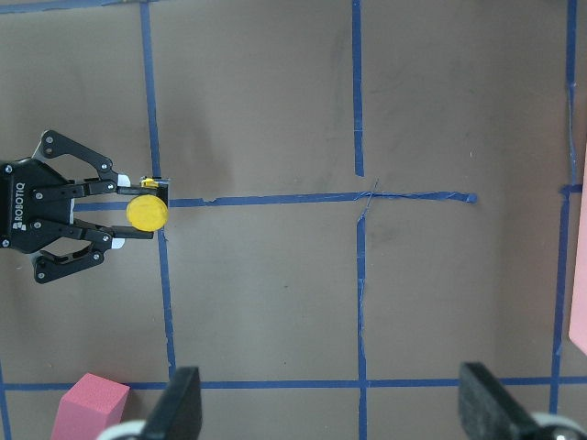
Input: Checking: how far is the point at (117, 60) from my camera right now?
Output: 20 inches
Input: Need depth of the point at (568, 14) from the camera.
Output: 18 inches
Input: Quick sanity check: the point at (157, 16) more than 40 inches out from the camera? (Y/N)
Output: N
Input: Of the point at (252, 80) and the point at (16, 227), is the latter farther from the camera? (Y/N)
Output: N
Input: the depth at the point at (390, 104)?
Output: 19 inches
